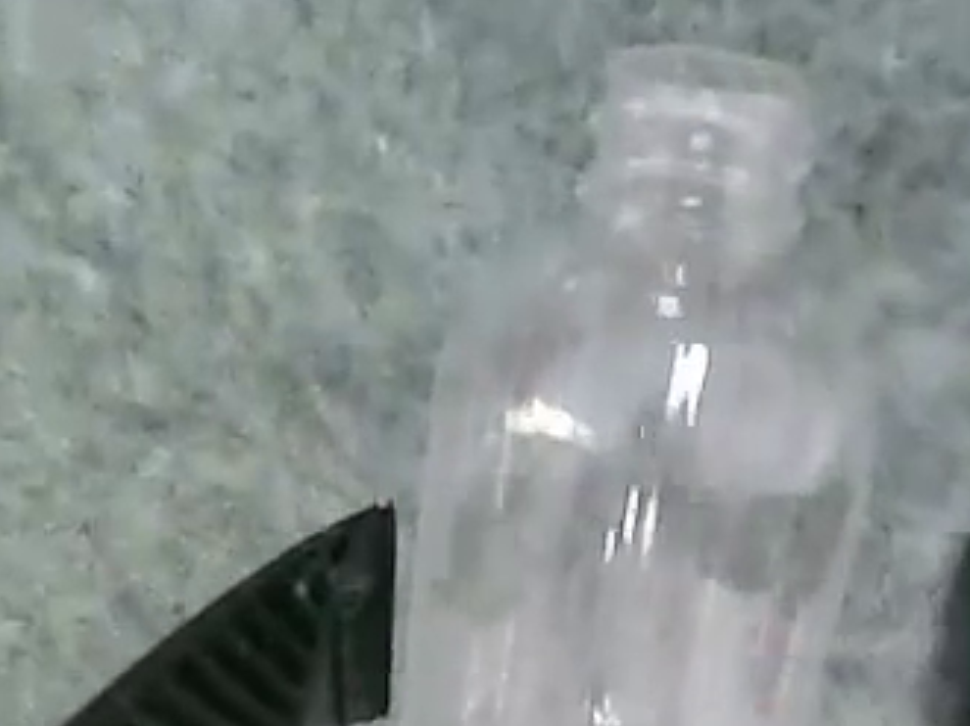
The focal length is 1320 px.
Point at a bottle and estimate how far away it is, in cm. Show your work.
Location: (642, 507)
Edge pixels: (420, 527), (838, 592)
Apparent size = sqrt((838 - 420)**2 + (592 - 527)**2) = 423 px
True size ~ 5.0 cm
Distance from the camera = focal length * true size / apparent size = 1320 * 5.0 / 423 = 15.6 cm
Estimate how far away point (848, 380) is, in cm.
14.5
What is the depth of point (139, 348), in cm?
14.5
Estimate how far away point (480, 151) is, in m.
0.135
